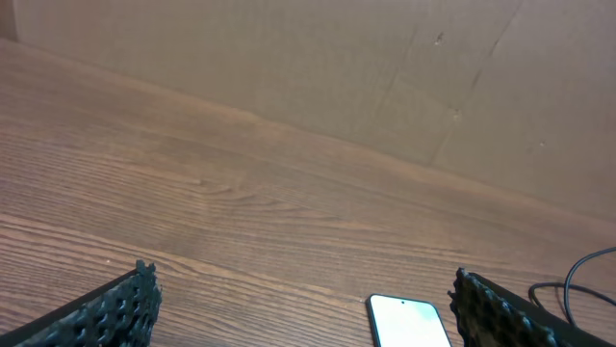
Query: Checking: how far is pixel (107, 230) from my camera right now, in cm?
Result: 28.9 cm
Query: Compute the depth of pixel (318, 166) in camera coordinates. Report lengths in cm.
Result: 51.4 cm
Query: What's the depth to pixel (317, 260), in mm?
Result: 338 mm
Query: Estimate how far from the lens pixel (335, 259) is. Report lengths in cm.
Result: 34.7 cm
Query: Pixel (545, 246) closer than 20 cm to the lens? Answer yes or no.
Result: no
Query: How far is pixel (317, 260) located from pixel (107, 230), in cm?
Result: 20.7 cm
